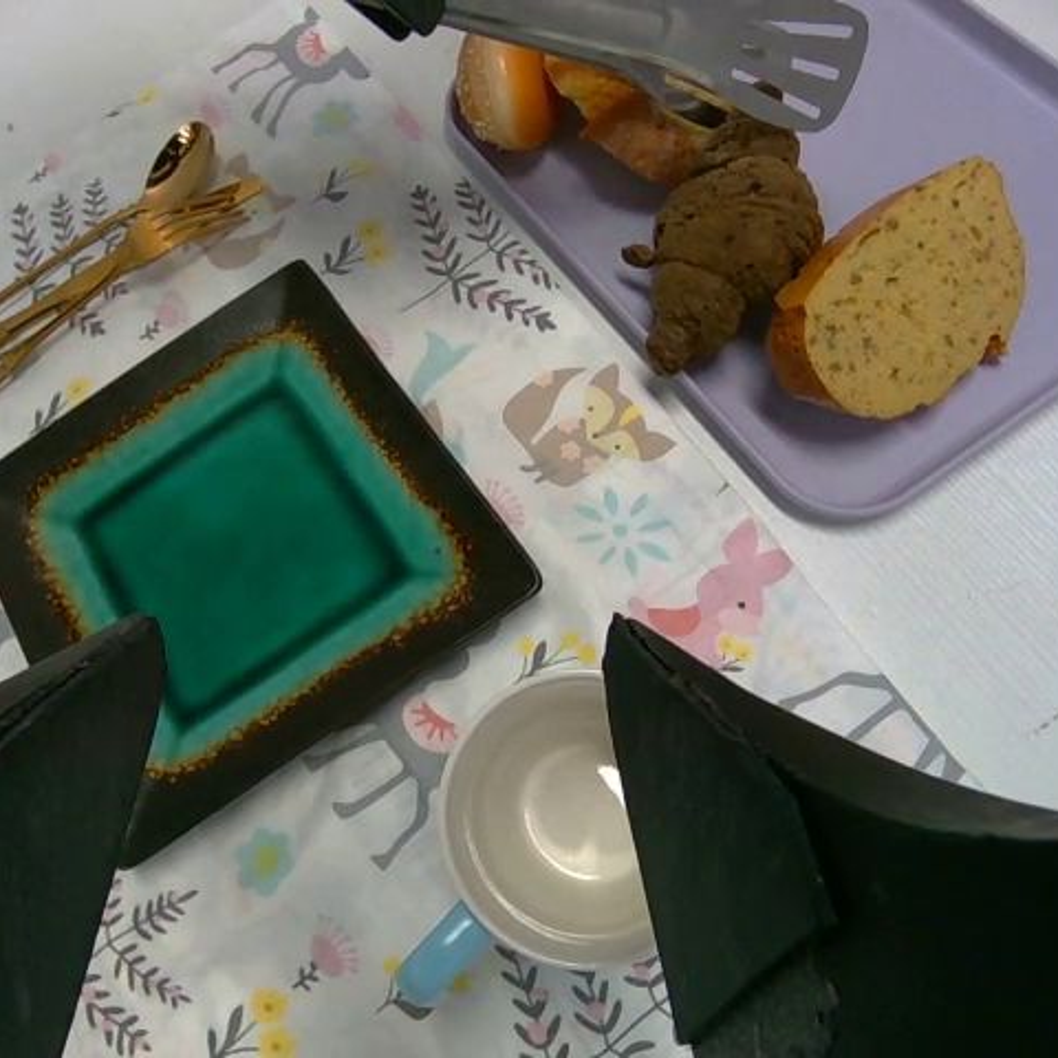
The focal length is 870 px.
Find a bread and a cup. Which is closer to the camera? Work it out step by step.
Bread: pixel (911, 298), depth ≈ 32.9 cm
Cup: pixel (534, 825), depth ≈ 27.5 cm
Compare the depths: 27.5 < 32.9
Closer: cup
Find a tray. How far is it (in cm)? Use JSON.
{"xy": [951, 89], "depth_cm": 39.5}
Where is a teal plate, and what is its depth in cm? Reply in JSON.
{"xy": [254, 494], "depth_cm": 40.0}
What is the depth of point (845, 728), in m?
0.327
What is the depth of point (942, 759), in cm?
31.7
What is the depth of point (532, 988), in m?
0.322
